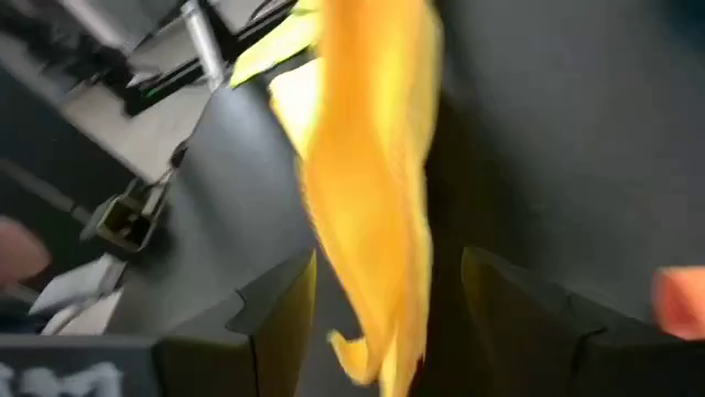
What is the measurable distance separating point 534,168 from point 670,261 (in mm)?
75

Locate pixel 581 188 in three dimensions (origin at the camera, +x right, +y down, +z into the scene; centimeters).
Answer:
(11.4, -0.6, 17.6)

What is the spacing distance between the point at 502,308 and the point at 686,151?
15.3 centimetres

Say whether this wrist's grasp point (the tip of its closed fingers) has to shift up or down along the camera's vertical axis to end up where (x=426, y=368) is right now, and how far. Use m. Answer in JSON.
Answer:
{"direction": "down", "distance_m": 0.056}

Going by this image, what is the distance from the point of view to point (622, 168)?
0.172 m

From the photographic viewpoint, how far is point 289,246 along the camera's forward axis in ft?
0.813

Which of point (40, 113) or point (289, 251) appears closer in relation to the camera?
point (289, 251)

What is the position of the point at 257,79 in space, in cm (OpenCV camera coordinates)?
(-13.1, -16.5, 48.7)

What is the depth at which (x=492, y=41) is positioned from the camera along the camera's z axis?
28.8cm

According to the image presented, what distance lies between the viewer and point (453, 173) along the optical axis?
22.1 centimetres

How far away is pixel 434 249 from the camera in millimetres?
193

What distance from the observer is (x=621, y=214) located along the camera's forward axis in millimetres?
159

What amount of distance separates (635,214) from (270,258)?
0.208 m

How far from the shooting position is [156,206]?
373 millimetres

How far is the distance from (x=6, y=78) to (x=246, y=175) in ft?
8.632

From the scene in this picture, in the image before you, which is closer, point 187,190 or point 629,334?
point 629,334

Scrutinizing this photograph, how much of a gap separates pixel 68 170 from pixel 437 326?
2729 mm

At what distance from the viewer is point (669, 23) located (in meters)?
0.215

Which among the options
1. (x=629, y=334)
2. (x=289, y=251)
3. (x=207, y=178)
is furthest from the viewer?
(x=207, y=178)

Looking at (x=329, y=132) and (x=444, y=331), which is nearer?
(x=329, y=132)

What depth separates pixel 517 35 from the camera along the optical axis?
277 millimetres

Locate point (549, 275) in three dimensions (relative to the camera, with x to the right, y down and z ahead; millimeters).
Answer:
(88, 33, 158)

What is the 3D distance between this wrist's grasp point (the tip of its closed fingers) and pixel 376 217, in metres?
0.014

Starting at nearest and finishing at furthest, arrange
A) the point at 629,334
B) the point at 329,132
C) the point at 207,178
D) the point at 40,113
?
the point at 629,334
the point at 329,132
the point at 207,178
the point at 40,113

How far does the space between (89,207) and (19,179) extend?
38.1 cm

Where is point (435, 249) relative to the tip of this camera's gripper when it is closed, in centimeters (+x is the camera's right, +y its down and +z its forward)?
(3.4, 0.8, 8.3)

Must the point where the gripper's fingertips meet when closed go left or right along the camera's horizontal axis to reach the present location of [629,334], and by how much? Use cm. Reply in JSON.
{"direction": "right", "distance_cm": 3.4}
